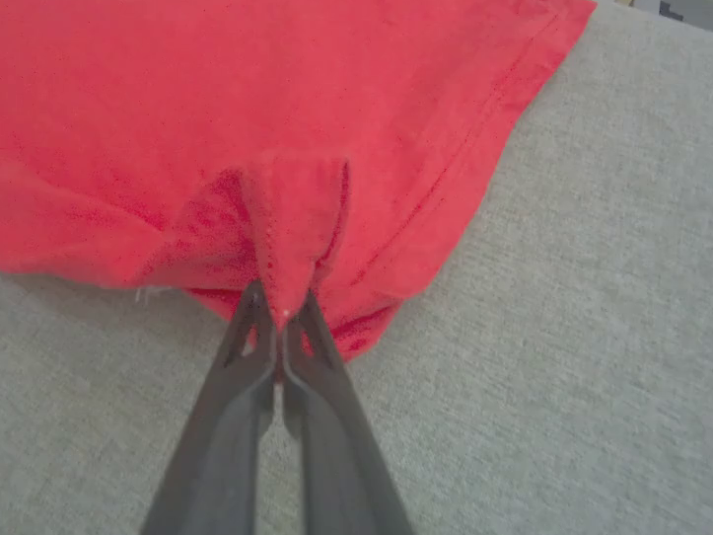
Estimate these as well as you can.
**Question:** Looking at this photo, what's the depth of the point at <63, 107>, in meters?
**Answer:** 0.194 m

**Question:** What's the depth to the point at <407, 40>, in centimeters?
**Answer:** 23.8 cm

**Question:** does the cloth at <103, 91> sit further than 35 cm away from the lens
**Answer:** no

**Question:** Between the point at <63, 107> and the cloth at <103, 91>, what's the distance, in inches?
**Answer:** 0.7 in

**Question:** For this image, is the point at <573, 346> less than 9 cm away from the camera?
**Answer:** no

